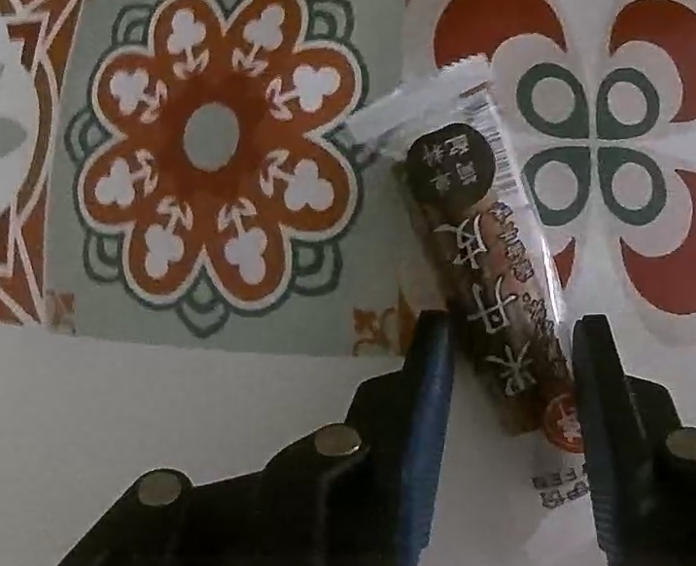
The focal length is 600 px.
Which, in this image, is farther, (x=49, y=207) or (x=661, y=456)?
(x=49, y=207)

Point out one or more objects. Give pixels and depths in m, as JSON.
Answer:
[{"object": "long brown snack stick", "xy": [466, 220], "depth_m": 0.120}]

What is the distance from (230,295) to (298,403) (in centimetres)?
2.8

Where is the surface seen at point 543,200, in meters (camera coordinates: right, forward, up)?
(0.043, 0.127, 0.018)

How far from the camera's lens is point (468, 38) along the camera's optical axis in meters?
0.129

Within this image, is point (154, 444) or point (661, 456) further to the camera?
point (154, 444)

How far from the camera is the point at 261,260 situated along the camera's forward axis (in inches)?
5.25

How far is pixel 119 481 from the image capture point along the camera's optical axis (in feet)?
0.449

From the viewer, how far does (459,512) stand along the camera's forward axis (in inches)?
5.04

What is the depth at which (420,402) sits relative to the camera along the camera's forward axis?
10.1 centimetres

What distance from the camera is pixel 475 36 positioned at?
0.129 meters

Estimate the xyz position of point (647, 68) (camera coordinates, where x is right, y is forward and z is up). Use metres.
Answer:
(0.072, 0.125, 0.052)

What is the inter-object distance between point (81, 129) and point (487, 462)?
0.410 ft

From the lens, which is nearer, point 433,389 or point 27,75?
point 433,389

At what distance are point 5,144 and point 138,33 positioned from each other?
48mm

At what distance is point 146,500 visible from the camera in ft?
0.267

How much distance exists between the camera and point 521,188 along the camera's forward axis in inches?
4.68

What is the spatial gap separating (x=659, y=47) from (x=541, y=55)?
0.032 m
